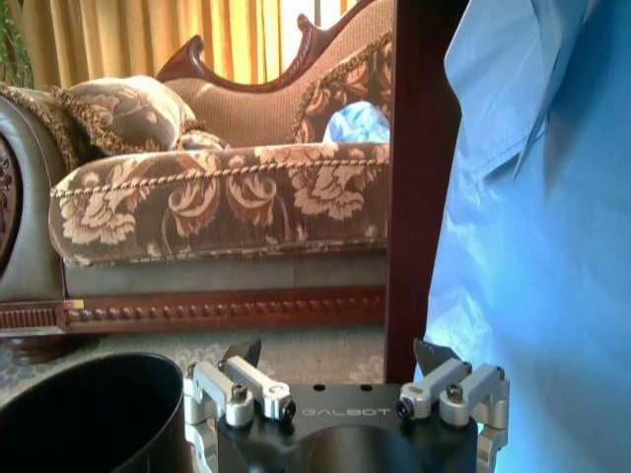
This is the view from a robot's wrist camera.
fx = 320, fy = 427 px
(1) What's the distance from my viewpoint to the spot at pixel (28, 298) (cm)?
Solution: 92.5
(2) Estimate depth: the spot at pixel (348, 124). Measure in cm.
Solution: 122.8
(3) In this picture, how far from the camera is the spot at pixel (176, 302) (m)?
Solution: 0.946
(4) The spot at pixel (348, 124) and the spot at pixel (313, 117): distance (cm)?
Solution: 24.7
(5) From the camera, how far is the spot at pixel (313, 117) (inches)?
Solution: 55.8
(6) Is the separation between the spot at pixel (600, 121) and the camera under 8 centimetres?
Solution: Nope
